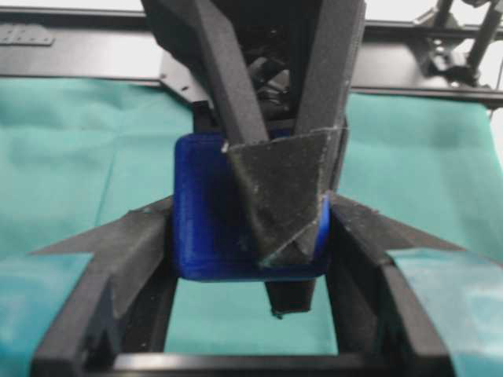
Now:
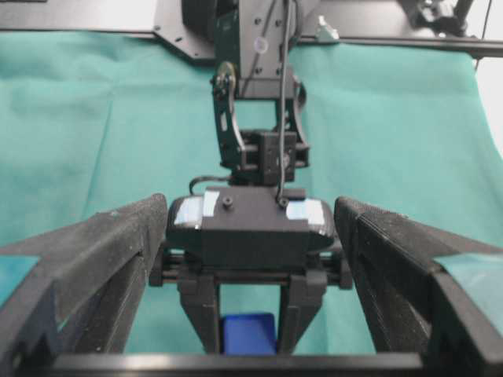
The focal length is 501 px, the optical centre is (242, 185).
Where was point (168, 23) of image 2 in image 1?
[174, 72]
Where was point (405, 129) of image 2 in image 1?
[419, 185]
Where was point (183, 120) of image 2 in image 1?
hidden
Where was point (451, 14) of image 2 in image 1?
[464, 63]
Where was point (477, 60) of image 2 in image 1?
[491, 112]
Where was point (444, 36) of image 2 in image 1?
[457, 86]
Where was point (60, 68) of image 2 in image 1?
[63, 117]
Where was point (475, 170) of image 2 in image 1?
[494, 231]
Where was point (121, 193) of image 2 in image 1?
hidden
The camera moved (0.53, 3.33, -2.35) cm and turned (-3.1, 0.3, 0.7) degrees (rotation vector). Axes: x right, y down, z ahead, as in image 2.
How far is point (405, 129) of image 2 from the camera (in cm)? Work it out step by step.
Same point in image 1: (419, 185)
Lens distortion: small
With the camera's turn undone = (419, 185) rotated by (3.1, -0.3, -0.7) degrees = (416, 156)
Shift in y = 156 - 129 = 27 px
Pixels from centre = 156 - 185 = -29 px
Depth = (focal length · move down - pixels from centre · move ahead) / shift = (501 · 3.33 - (-29) · (-2.35)) / 27 = (1668.33 - 68.15) / 27 = 1600.18 / 27 = 59.3 cm
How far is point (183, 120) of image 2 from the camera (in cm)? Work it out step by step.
Same point in image 1: hidden, so can't triangulate
Estimated depth ≈ 59.5 cm
